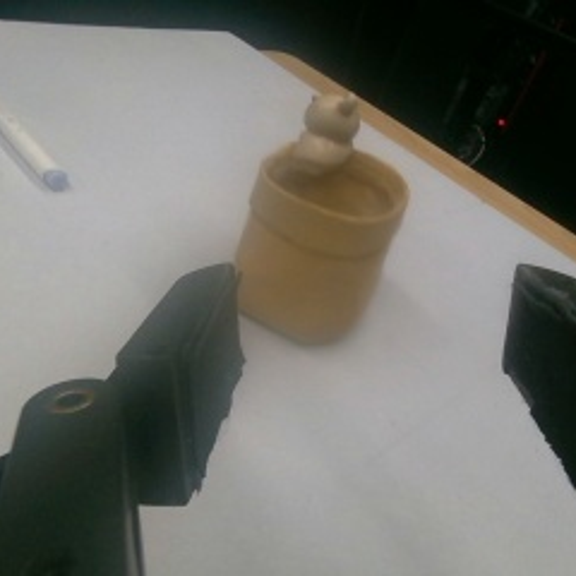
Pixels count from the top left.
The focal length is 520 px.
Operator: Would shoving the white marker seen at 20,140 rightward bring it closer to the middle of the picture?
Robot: Yes
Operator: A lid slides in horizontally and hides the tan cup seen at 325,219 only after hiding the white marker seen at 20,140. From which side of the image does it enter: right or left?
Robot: Left
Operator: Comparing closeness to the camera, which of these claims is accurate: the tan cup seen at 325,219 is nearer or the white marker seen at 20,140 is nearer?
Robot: The tan cup is nearer
